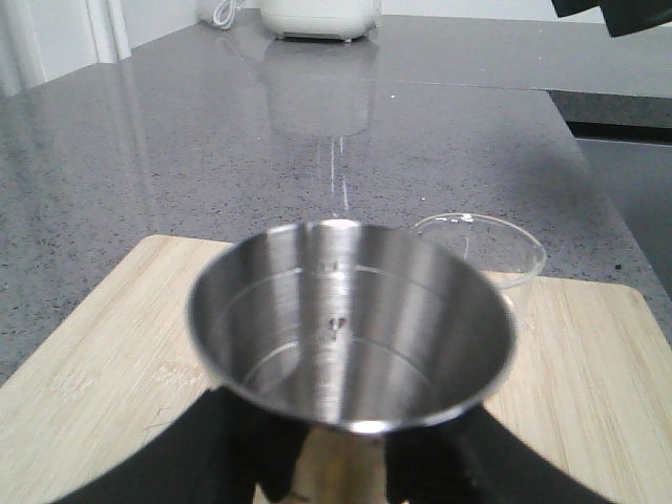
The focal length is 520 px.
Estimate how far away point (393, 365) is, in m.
0.133
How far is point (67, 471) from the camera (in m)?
0.178
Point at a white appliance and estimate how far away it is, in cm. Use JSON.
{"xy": [320, 16], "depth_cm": 88.0}
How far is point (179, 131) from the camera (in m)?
0.521
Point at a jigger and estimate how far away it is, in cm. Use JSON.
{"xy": [336, 352], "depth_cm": 13.7}
